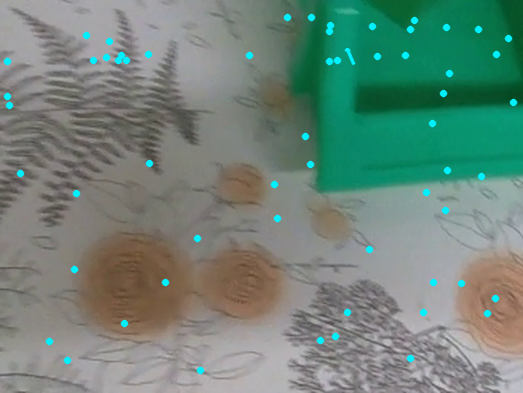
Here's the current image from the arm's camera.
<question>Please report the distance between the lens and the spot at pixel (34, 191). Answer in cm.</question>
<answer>23.2</answer>
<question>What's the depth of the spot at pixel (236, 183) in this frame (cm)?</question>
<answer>24.2</answer>
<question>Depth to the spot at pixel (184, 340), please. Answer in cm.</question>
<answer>21.9</answer>
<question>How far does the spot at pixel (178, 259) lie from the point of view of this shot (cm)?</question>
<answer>22.9</answer>
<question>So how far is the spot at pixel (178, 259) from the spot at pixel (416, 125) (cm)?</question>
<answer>10.1</answer>
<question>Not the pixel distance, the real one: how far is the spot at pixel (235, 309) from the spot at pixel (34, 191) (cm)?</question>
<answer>9.0</answer>
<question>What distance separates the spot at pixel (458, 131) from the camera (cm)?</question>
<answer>21.4</answer>
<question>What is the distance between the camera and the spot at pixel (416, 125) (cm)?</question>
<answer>20.9</answer>
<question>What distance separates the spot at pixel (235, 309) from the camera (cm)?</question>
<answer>22.5</answer>
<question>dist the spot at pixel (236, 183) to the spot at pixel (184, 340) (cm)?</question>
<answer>6.5</answer>
